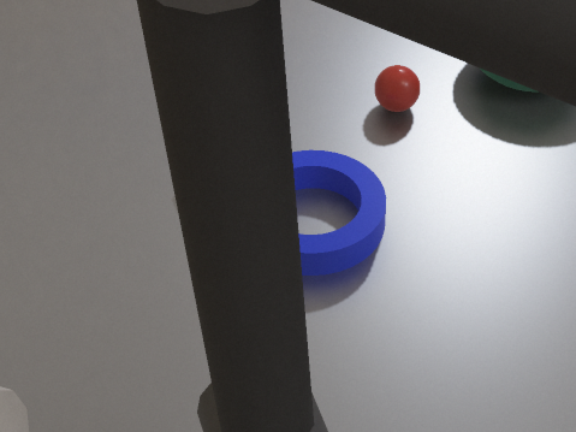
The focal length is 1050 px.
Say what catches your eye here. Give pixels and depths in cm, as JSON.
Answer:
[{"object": "ball", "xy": [397, 88], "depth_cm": 87.9}]

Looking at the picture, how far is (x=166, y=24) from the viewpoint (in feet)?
1.14

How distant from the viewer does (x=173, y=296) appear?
0.76m

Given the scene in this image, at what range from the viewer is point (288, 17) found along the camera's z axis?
1.01m

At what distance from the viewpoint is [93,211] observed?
83.0 cm

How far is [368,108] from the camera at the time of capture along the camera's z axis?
35.91 inches

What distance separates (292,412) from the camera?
0.51m

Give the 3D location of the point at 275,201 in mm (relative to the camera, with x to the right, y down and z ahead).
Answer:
(-5, -6, 411)

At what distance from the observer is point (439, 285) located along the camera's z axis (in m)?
0.76

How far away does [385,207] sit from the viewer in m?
0.79

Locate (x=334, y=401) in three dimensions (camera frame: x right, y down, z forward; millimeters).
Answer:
(31, 123, 694)
